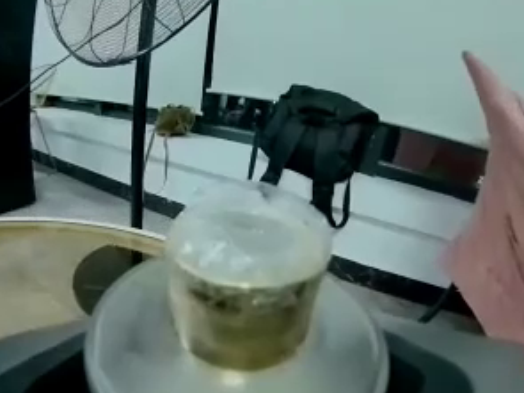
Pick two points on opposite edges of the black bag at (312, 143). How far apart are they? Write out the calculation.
Real size ≈ 40.4 cm
Edge pixels: (269, 117), (357, 170)
Size in the image = √((357 - 269)² + (170 - 117)²) = 103 px
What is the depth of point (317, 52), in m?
1.100
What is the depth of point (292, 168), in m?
1.018
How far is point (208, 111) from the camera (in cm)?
149.3
